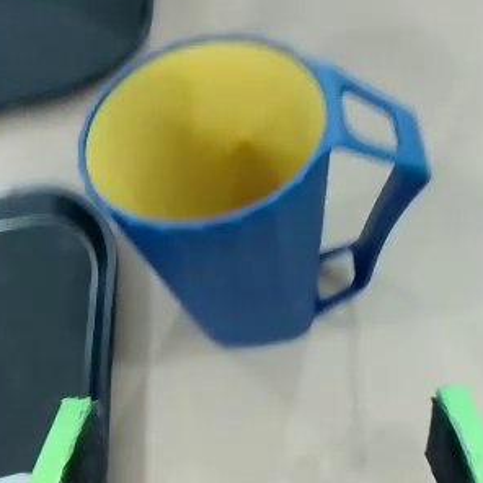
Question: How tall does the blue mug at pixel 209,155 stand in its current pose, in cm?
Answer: 11.6 cm

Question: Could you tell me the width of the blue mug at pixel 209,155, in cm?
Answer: 8.5 cm

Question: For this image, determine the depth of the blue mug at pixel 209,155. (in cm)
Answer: 23.5 cm

